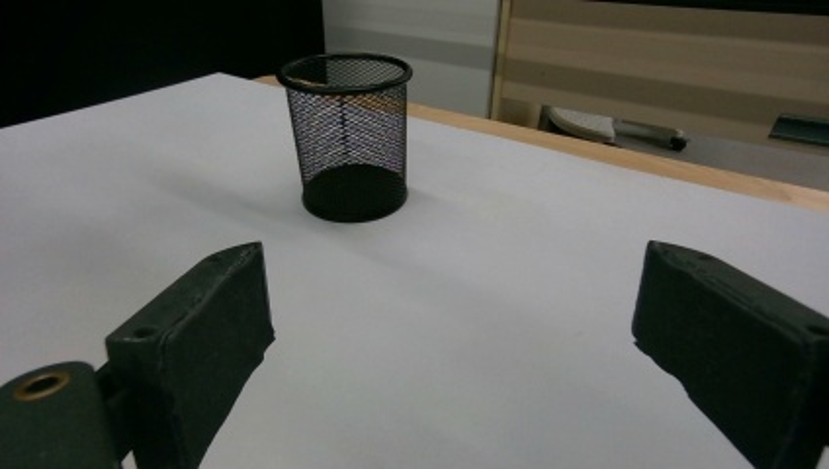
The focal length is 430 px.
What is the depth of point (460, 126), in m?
0.51
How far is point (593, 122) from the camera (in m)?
1.85
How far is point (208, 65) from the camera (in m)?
1.20
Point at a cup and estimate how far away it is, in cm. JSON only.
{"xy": [349, 133], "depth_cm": 27.0}
